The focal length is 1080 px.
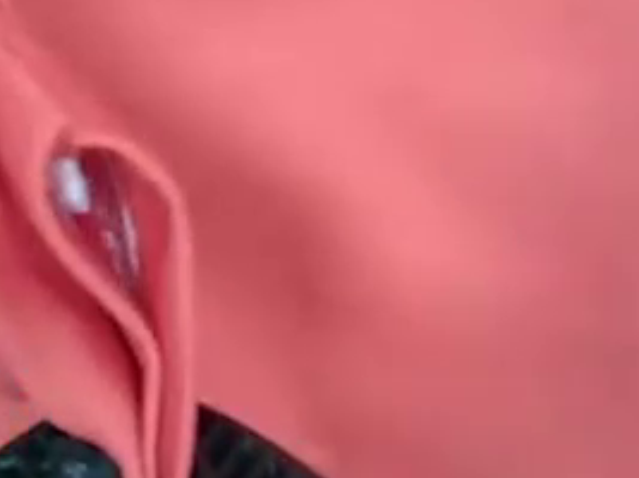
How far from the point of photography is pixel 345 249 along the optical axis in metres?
0.153

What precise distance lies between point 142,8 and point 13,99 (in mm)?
27

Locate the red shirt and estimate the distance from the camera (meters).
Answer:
[412,77], 0.149 meters

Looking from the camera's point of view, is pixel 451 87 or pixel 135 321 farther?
pixel 451 87

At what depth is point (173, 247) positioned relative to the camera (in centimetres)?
12.8

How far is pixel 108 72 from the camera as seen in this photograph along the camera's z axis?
5.50 inches

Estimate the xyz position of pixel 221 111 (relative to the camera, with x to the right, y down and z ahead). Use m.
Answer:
(-0.013, -0.017, 0.143)

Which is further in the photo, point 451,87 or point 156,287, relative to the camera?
point 451,87

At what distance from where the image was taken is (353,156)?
0.488ft

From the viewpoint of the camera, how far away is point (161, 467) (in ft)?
0.410

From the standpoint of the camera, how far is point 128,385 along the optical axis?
0.416ft

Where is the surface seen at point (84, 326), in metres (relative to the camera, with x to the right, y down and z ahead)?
(-0.028, 0.010, 0.126)

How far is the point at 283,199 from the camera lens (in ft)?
0.489

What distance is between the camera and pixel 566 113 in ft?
0.512

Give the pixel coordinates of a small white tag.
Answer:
(72,185)

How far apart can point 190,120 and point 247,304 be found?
28mm
